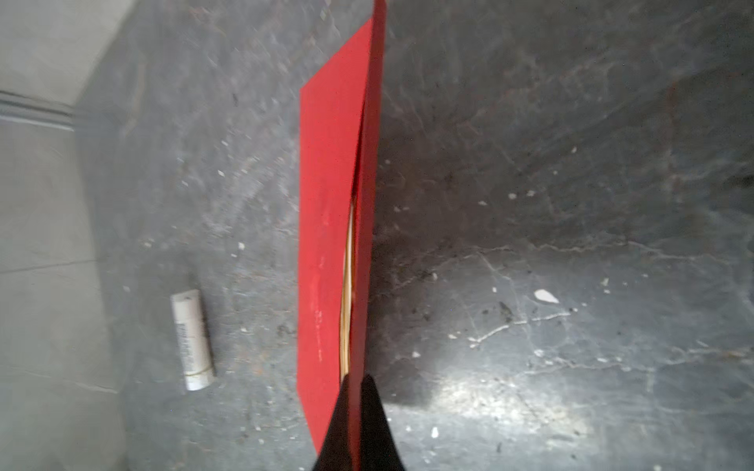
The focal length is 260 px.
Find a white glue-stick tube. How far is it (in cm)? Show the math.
Location: (187, 301)
Edges: (184, 292), (201, 388)
Size in pixels = √((201 - 184)² + (388 - 292)²) = 97 px
Actual size ≈ 10.0 cm
Distance = focal length × actual size / size in pixels = 260 × 10.0 / 97 = 26.8 cm
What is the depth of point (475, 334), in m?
0.143
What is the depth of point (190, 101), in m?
0.273
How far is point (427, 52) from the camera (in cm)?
14.2
